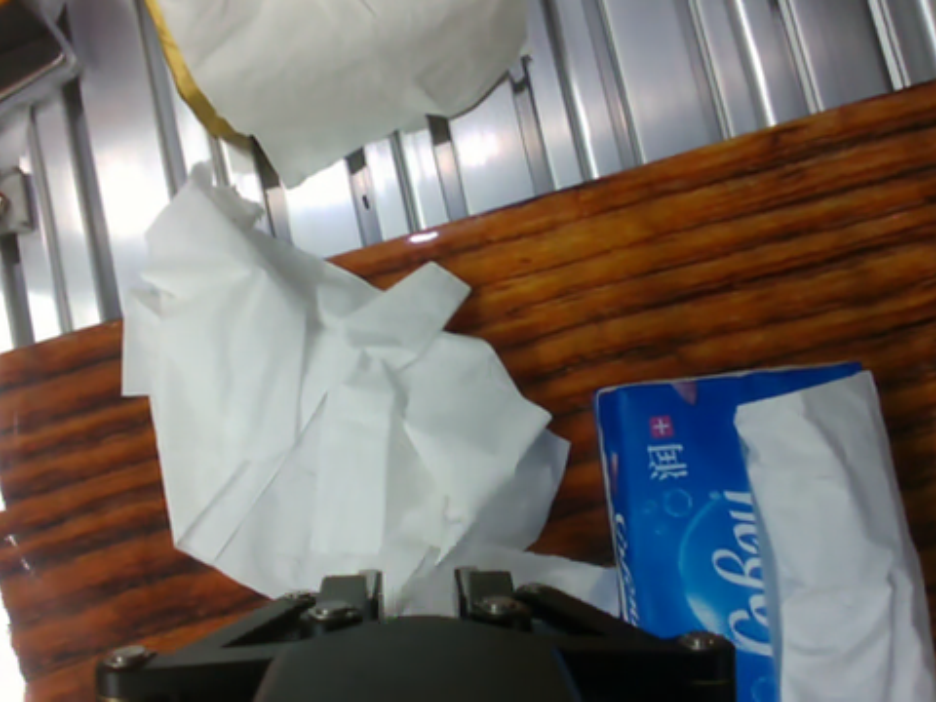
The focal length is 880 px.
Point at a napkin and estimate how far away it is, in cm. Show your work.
Location: (847, 603)
Edges: (765, 558), (910, 534)
Size in the image = √((910 − 765)² + (558 − 534)²) = 147 px
True size ≈ 4.8 cm
Depth = focal length × true size ÷ size in the image = 880 × 4.8 ÷ 147 = 28.7 cm
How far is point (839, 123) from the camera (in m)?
0.383
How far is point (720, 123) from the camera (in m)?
0.386
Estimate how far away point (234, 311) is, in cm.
35.5
